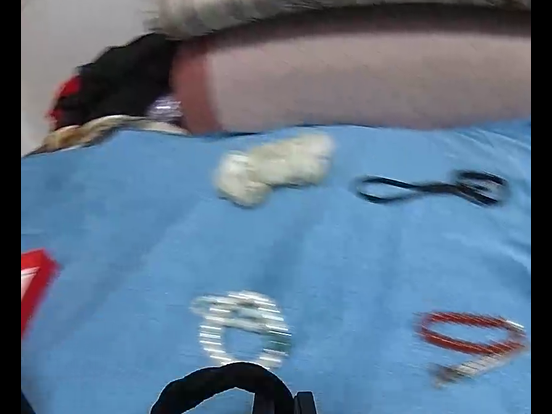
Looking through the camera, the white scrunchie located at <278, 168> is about 15.7 in away.
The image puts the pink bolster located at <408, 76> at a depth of 20.0 in.
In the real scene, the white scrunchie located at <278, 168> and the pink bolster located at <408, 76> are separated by 10.4 in, point to point.
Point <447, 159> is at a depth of 15.8 in.
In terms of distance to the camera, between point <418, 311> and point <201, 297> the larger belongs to point <201, 297>.
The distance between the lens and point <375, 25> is 19.6 in.
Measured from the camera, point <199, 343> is 10.2 in away.
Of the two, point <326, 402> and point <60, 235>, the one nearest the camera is point <326, 402>.
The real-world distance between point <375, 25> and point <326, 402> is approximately 19.7 in.
